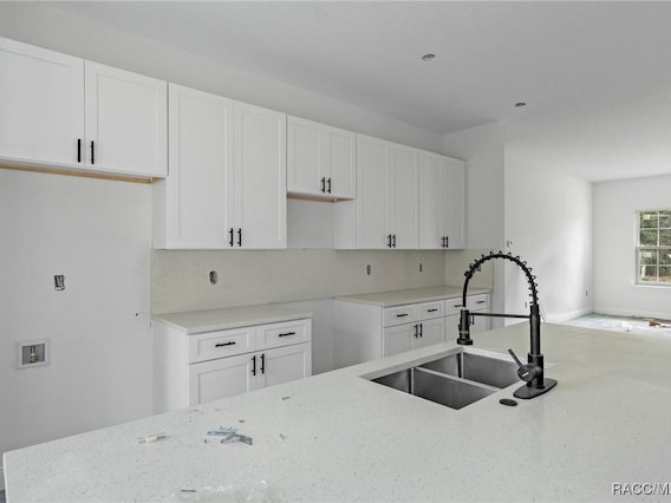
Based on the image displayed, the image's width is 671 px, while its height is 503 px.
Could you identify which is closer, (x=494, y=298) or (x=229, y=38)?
(x=229, y=38)

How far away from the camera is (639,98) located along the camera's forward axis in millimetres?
4097

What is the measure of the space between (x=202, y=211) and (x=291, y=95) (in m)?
1.57

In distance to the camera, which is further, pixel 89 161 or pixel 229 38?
pixel 229 38

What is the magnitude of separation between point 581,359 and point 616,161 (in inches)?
250

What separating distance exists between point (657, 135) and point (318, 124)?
14.9ft

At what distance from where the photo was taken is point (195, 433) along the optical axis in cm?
109

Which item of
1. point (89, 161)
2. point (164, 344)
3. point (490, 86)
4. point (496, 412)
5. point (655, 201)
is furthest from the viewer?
point (655, 201)

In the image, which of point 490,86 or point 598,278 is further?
point 598,278

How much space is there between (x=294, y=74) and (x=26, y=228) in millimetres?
2248

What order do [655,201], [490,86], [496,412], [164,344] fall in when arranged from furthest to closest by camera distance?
[655,201] > [490,86] > [164,344] > [496,412]

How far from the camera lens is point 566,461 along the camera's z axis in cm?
99

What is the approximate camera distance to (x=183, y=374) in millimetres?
2496

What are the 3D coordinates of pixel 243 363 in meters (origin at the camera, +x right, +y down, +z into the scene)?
(-0.59, 0.72, 2.70)

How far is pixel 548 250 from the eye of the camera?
7399 mm

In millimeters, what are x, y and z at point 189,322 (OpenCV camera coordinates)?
(-917, 448, 2624)

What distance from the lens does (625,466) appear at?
976 millimetres

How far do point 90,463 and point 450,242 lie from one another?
4.40 meters

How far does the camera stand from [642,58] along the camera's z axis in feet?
10.6

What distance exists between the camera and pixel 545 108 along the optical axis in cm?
434

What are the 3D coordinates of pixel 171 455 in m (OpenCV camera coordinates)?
(-0.38, 0.48, 0.98)

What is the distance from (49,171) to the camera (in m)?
2.42

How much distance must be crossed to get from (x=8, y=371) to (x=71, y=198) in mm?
1042
